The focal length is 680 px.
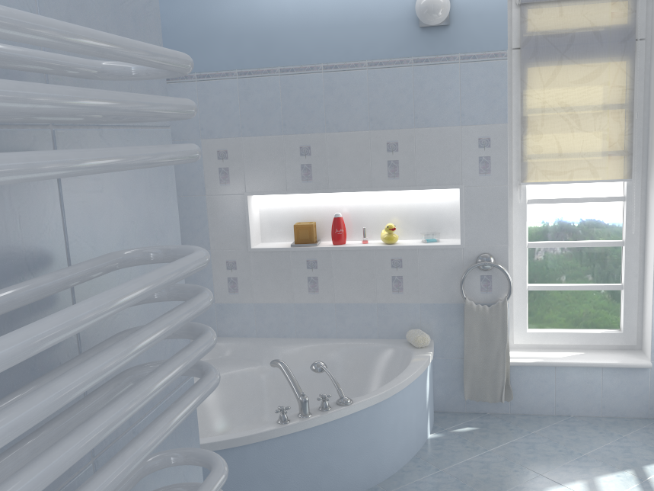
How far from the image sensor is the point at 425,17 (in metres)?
3.47

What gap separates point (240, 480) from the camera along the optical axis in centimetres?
281

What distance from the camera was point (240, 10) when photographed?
3.86 meters

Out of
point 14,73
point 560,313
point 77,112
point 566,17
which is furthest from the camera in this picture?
point 560,313

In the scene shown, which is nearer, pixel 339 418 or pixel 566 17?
pixel 339 418

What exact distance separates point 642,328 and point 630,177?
2.90 feet

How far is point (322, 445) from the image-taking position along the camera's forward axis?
117 inches

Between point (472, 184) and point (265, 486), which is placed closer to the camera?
point (265, 486)

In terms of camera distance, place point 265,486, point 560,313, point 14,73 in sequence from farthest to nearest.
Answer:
1. point 560,313
2. point 265,486
3. point 14,73

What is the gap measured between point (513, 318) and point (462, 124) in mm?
1194

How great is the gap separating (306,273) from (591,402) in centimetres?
180

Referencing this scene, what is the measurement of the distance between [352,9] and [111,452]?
3.38m

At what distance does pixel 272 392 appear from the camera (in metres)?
3.87

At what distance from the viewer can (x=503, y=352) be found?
3775 millimetres

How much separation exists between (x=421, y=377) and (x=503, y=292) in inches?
28.1

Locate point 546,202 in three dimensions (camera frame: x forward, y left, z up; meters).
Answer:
(3.86, -1.26, 0.25)

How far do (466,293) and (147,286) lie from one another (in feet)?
11.4

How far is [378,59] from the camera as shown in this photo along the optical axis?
3.74 metres

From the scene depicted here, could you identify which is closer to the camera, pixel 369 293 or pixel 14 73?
pixel 14 73

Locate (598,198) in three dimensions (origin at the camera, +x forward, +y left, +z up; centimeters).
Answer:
(379, -154, 27)

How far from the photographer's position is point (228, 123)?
399cm

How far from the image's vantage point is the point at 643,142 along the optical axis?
146 inches

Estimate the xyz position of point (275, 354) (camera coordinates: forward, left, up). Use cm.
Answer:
(395, 30, -64)
